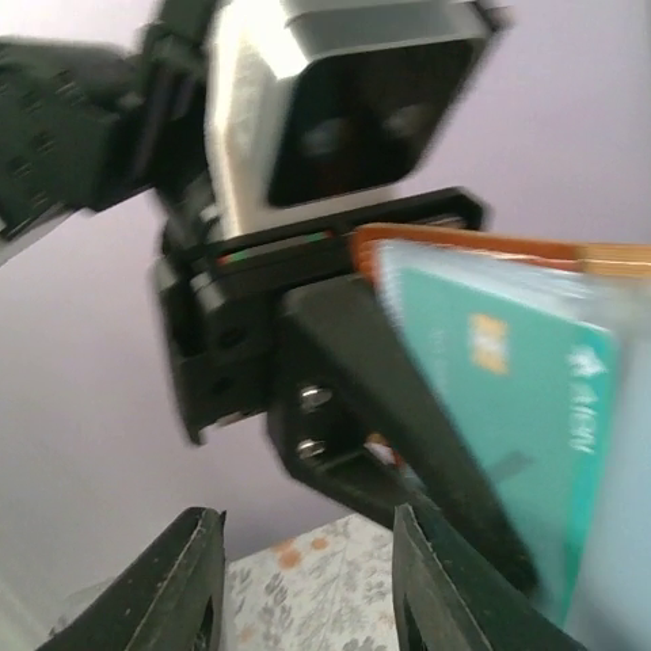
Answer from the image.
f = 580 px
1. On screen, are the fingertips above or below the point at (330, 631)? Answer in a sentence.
In the shot, the fingertips are above the point at (330, 631).
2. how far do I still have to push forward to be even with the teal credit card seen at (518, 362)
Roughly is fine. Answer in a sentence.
For the fingertips to be even with the teal credit card, the arm must advance 1 inch.
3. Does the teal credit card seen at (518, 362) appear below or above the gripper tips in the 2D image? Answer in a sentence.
In the 2D image, the teal credit card seen at (518, 362) is above the gripper tips.
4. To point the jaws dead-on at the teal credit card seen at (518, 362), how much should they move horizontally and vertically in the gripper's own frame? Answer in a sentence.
The alignment correction needed for the teal credit card seen at (518, 362) in the gripper's own frame is 3.7 cm right and 2.1 cm up.
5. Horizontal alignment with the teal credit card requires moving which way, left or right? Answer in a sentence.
To bring the tool in line with the teal credit card, nudge it right.
